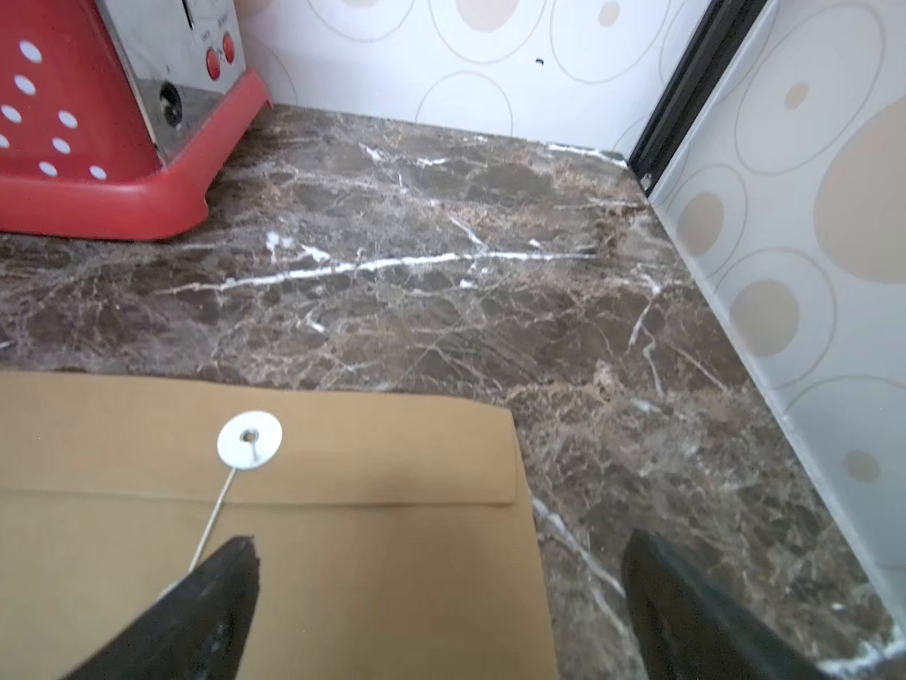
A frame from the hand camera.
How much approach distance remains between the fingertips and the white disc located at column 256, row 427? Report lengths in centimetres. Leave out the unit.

7

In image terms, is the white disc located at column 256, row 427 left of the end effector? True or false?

true

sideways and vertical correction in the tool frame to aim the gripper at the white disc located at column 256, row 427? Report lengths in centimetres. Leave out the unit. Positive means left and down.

[8, 2]

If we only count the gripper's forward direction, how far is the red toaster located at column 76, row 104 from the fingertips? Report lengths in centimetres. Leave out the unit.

12

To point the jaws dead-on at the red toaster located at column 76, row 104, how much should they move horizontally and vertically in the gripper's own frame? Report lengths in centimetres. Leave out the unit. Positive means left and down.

[16, -10]

